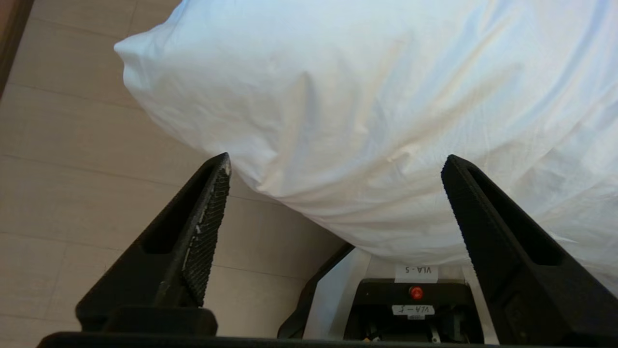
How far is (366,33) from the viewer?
1.121 feet

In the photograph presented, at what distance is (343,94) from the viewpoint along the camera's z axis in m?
0.371

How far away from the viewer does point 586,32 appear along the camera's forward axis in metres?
0.379

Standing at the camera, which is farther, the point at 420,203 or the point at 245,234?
the point at 245,234

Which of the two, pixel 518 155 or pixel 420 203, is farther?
pixel 420 203

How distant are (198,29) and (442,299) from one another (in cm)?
67.7

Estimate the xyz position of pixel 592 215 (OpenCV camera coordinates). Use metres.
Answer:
(0.412, 0.055, 0.456)

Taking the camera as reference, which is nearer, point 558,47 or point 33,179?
point 558,47

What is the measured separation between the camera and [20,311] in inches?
32.34

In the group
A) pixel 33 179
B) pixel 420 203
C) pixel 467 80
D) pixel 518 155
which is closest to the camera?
pixel 467 80

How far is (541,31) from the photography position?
0.364 m

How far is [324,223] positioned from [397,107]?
34.1cm

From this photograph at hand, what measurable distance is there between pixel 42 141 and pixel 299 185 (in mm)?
841

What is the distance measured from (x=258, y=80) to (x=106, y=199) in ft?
2.474

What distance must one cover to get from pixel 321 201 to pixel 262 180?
4.13 inches

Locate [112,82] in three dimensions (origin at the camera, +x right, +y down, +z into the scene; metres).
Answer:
(-0.579, -0.277, 0.906)

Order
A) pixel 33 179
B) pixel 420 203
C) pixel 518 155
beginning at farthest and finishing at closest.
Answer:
pixel 33 179
pixel 420 203
pixel 518 155

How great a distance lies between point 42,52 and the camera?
890 mm

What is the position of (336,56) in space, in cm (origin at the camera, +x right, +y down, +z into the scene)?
(2.9, -13.6, 35.0)

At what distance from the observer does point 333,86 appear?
0.366 metres

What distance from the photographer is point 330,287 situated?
0.741 m

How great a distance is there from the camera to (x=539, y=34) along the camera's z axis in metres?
0.363

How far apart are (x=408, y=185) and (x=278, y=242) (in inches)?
22.57
